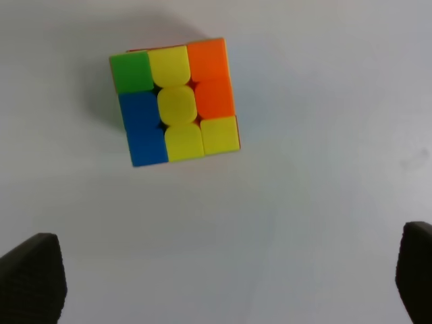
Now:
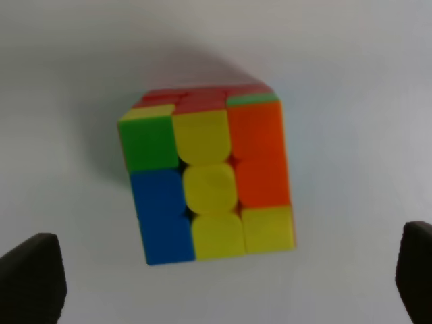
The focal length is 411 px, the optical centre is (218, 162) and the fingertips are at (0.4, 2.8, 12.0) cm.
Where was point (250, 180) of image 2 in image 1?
[205, 98]
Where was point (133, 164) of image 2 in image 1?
[121, 87]
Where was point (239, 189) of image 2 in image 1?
[197, 105]
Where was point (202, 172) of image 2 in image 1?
[171, 92]
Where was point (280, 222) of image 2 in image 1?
[228, 129]
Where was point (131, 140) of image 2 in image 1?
[119, 69]
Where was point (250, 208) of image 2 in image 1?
[206, 119]
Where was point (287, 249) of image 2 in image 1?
[234, 150]
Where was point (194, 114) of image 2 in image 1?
[163, 49]
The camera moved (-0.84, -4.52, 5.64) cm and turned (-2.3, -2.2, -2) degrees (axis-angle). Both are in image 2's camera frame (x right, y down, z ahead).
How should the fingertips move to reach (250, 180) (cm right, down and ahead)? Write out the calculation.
Match in image 1: (205, 98)
Lens distortion: small
Without the rotation = (205, 98) rotated by (2.3, 2.2, 2) degrees = (223, 81)
Parallax in y = 81 - 180 = -99 px
Pixels from centre = 81 - 162 = -81 px
Depth = (focal length * move down - pixels from centre * move ahead) / parallax = (411 * (-4.52) - (-81) * 5.64) / (-99) = (-1857.72 - (-456.84)) / (-99) = -1400.88 / (-99) = 14.2 cm
Right of the camera = (x - centre x) * depth / focal length = (250 - 218) * 14.2 / 411 = 1.1 cm
Down from the camera = (y - centre y) * depth / focal length = (180 - 162) * 14.2 / 411 = 0.6 cm
Offset = (right, down, depth) - fingertips = (1.1, 0.6, 14.2) - (0.4, 2.8, 12.0) = (0.7, -2.2, 2.2) cm
Is that point where the fingertips would close? no
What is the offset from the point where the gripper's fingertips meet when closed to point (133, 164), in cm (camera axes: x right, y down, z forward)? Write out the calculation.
Match in image 1: (121, 87)
Lens distortion: small
Without the rotation = (121, 87) rotated by (2.3, 2.2, 2) degrees = (140, 67)
Parallax in y = 67 - 164 = -97 px
Pixels from centre = 67 - 162 = -95 px
Depth = (focal length * move down - pixels from centre * move ahead) / parallax = (411 * (-4.52) - (-95) * 5.64) / (-97) = (-1857.72 - (-535.8)) / (-97) = -1321.92 / (-97) = 13.6 cm
Right of the camera = (x - centre x) * depth / focal length = (133 - 218) * 13.6 / 411 = -2.8 cm
Down from the camera = (y - centre y) * depth / focal length = (164 - 162) * 13.6 / 411 = 0.1 cm
Offset = (right, down, depth) - fingertips = (-2.8, 0.1, 13.6) - (0.4, 2.8, 12.0) = (-3.2, -2.7, 1.6) cm
Is that point where the fingertips would close? no
